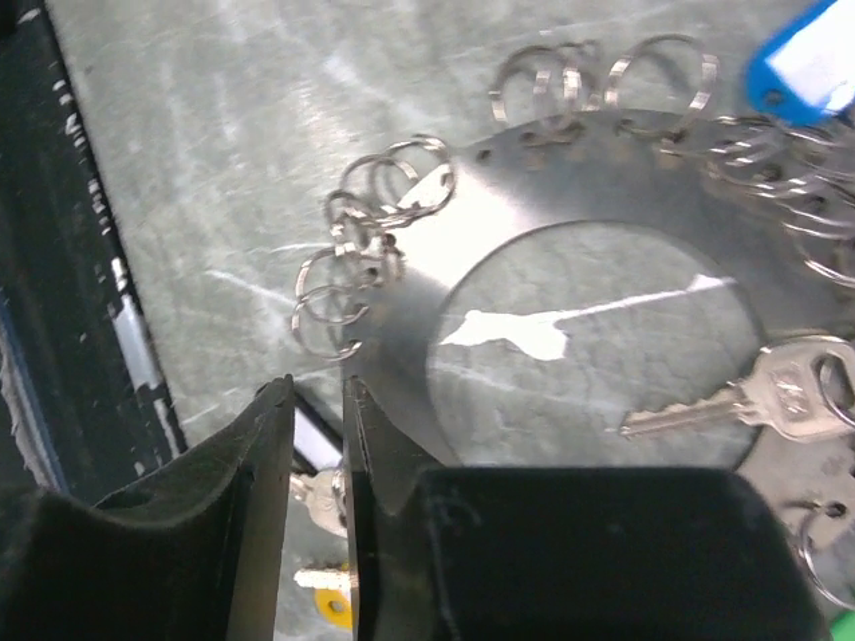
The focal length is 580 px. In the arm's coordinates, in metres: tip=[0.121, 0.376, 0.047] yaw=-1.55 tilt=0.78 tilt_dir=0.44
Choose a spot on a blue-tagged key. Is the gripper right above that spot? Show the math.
Blue-tagged key: pixel (826, 61)
Spot straight below the gripper: (364, 362)
Gap right in the picture ≈ 0.106 m
Gap up in the picture ≈ 0.078 m
Picture right, in the arm's axes = (cos(yaw), sin(yaw)) = (cos(-1.55), sin(-1.55)) = (0.021, -1.000)
Picture up, in the arm's axes = (-sin(yaw), cos(yaw)) = (1.000, 0.021)
Move = gap right · picture right + gap up · picture up = 0.106 · (0.021, -1.000) + 0.078 · (1.000, 0.021) = (0.080, -0.104) m
Goal = tip + move = (0.121, 0.376) + (0.080, -0.104) = (0.201, 0.272) m
Distance to move = √(0.080² + (-0.104)²) = 0.131 m
Lined up (within 0.02 m)? 0.131 ≥ 0.02, so no
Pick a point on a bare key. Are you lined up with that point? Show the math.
Bare key: pixel (775, 398)
Spot straight below the gripper: (364, 362)
Gap right in the picture ≈ 0.107 m
Gap up in the picture ≈ 0.001 m
Picture right, in the arm's axes = (cos(yaw), sin(yaw)) = (cos(-1.55), sin(-1.55)) = (0.021, -1.000)
Picture up, in the arm's axes = (-sin(yaw), cos(yaw)) = (1.000, 0.021)
Move = gap right · picture right + gap up · picture up = 0.107 · (0.021, -1.000) + 0.001 · (1.000, 0.021) = (0.003, -0.107) m
Goal = tip + move = (0.121, 0.376) + (0.003, -0.107) = (0.124, 0.269) m
Distance to move = √(0.003² + (-0.107)²) = 0.107 m
Lined up (within 0.02 m)? 0.107 ≥ 0.02, so no
